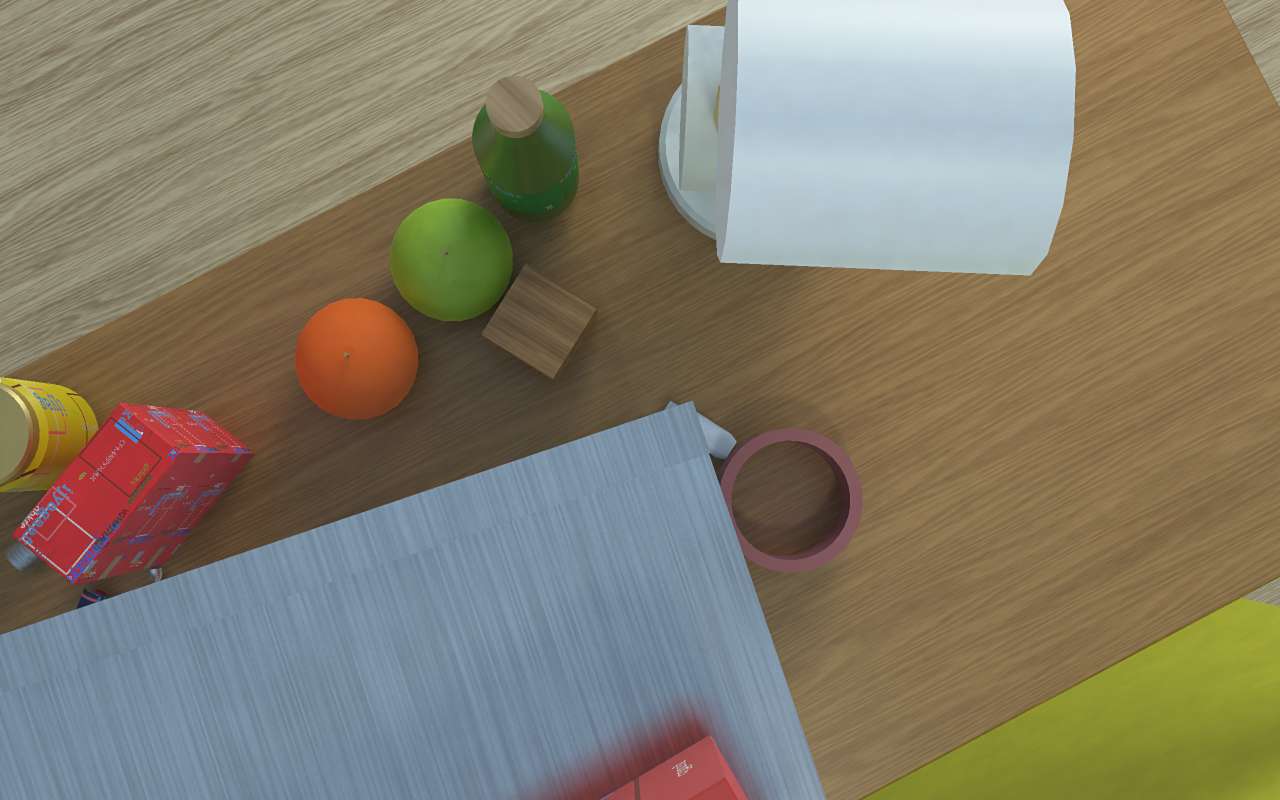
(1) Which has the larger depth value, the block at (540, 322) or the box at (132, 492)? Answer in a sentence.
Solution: The block is farther.
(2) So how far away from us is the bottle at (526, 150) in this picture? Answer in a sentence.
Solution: I'd estimate 923mm.
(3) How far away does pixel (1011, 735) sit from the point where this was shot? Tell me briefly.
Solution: Looks like 1677mm.
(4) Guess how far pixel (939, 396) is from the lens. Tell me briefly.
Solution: About 1103mm.
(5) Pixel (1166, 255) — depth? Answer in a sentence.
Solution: Its depth is about 1109mm.
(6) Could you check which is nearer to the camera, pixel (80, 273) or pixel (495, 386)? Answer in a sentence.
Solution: I'd say pixel (495, 386).
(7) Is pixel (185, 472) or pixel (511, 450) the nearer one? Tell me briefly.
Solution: Going with pixel (185, 472).
